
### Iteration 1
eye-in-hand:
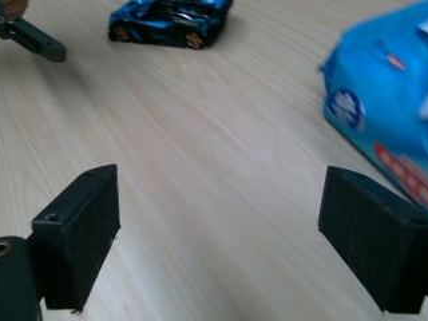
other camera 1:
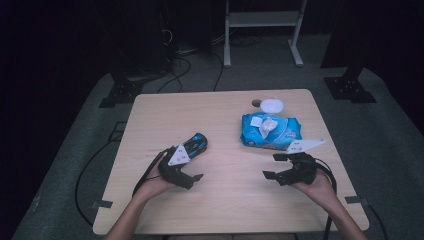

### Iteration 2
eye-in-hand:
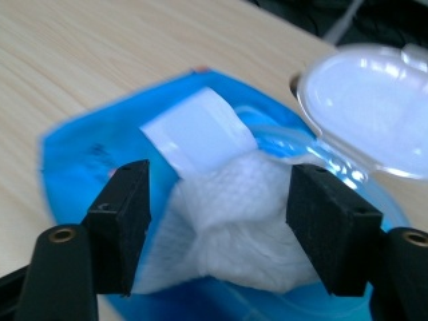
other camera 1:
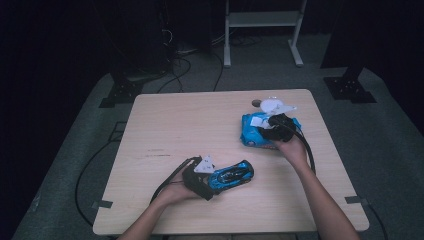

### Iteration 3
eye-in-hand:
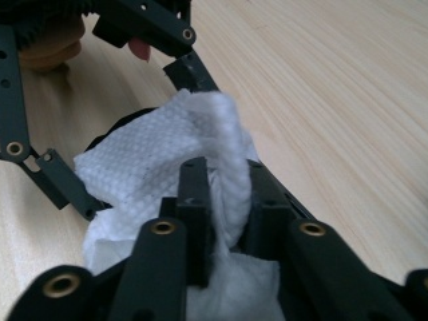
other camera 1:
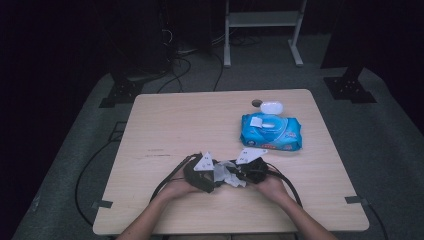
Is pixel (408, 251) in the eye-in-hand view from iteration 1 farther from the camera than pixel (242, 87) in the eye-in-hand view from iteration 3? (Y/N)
N
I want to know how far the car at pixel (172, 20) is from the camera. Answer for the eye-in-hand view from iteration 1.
306 millimeters
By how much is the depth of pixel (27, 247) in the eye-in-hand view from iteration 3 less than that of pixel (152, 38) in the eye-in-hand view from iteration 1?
198 millimeters
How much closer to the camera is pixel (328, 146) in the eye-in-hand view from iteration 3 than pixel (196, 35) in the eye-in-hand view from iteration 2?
93 millimeters
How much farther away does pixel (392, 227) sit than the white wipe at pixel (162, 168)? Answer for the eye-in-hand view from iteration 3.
68 millimeters
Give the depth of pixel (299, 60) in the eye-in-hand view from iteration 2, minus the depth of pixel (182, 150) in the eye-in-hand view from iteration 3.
197 millimeters
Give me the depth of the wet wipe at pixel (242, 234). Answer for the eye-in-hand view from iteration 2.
97 millimeters
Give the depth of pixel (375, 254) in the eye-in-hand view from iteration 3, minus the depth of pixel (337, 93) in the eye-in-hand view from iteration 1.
-57 millimeters
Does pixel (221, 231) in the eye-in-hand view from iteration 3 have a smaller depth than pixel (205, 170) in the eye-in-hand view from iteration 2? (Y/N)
Y
